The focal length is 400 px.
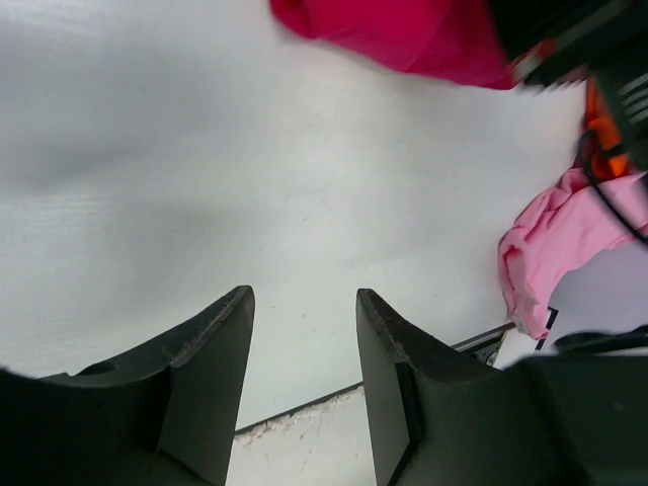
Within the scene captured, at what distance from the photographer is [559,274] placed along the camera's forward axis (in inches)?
26.03

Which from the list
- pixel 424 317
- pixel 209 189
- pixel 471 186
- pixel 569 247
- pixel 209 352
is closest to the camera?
pixel 209 352

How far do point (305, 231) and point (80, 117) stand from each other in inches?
6.25

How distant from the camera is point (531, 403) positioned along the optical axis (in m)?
0.036

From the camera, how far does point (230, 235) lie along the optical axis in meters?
0.258

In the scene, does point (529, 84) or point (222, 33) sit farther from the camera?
point (222, 33)

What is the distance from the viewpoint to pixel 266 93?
0.769ft

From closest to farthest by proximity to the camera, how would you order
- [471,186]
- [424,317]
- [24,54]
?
[24,54]
[471,186]
[424,317]

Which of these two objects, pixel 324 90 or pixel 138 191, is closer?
pixel 138 191

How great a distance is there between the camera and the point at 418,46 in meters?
0.229

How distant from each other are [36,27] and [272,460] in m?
0.382

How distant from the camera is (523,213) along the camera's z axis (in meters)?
0.508

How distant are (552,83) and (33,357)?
0.294 meters

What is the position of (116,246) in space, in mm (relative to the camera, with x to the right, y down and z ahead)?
(-112, -2, 217)

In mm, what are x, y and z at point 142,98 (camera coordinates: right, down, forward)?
(-89, -75, 195)

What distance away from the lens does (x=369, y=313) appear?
11.7 cm

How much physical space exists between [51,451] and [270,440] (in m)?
0.367

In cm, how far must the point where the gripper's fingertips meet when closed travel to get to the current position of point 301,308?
18.1

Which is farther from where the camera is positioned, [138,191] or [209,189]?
[209,189]

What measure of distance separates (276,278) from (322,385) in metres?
0.150

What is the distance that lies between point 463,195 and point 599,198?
271mm

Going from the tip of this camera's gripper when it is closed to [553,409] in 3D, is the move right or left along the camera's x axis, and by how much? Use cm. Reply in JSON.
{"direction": "right", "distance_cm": 2.5}

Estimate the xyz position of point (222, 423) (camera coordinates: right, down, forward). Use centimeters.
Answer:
(-2.7, 4.7, 10.7)

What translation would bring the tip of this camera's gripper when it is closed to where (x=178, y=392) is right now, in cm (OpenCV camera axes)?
(-2.1, 1.0, -7.4)

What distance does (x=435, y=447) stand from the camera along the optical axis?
0.060m

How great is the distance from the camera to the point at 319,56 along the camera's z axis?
245 millimetres

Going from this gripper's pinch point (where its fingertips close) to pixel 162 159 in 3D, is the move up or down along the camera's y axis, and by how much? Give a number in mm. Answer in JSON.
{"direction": "up", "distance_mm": 66}
